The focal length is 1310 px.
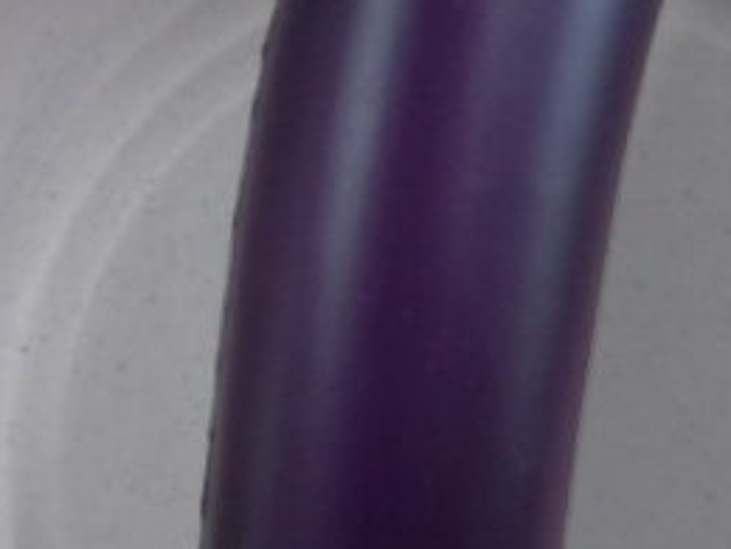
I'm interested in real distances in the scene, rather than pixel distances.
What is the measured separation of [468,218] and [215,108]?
0.385ft

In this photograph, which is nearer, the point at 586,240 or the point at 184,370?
the point at 586,240

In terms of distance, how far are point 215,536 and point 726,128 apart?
0.125 metres

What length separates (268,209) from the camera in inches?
4.27

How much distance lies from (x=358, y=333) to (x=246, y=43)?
11.7 centimetres

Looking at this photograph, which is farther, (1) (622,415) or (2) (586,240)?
(1) (622,415)

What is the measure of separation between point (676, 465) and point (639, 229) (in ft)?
0.121

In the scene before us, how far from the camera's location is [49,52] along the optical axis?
206 millimetres

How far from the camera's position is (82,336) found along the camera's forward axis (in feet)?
0.702

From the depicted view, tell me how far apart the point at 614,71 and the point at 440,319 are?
0.98 inches

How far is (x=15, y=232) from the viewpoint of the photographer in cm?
21.2

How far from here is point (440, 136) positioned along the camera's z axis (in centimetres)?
10.2

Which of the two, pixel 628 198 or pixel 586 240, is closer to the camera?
pixel 586 240

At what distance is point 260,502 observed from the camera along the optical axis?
0.356ft

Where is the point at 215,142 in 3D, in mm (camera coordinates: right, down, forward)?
(-25, -22, 214)

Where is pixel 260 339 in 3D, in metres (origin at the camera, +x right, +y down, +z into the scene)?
(-0.009, 0.005, 0.108)

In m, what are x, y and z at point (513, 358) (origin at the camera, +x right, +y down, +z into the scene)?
(0.012, 0.007, 0.106)

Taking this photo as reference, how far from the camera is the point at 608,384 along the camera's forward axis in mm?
207

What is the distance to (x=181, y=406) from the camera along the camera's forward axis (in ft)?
0.696

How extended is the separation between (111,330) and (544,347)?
12.0 centimetres

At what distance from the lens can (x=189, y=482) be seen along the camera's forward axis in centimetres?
21.1
